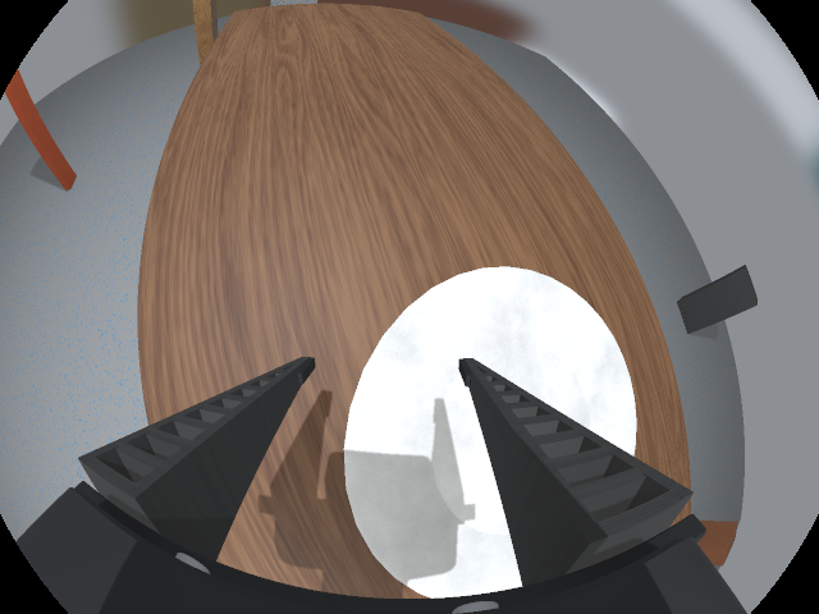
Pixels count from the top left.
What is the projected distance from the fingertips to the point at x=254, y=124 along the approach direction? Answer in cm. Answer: ~14.1 centimeters
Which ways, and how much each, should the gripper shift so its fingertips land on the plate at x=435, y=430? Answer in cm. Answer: 2.6 centimeters right, 6.2 centimeters down, 3.6 centimeters forward
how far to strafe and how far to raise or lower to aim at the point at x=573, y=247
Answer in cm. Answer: 18.9 centimeters right, 5.4 centimeters up
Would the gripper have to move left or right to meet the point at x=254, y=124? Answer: left
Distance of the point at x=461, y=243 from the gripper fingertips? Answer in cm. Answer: ~14.2 centimeters
